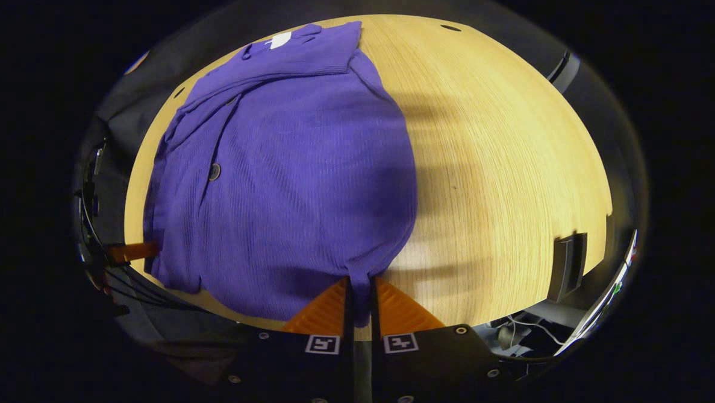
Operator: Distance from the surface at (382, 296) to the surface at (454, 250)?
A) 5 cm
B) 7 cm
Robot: B) 7 cm
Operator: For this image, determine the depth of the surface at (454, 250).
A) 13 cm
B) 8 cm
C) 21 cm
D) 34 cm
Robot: A) 13 cm
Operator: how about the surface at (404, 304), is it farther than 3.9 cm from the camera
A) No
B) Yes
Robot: B) Yes
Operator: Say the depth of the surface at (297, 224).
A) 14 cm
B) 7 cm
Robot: A) 14 cm
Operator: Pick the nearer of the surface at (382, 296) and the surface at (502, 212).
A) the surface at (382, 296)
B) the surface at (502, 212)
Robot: A) the surface at (382, 296)
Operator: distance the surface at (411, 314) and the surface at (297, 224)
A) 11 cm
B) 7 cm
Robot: A) 11 cm
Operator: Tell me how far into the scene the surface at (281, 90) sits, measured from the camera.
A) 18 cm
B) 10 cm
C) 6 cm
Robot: A) 18 cm
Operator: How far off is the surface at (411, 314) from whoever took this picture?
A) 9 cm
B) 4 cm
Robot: A) 9 cm
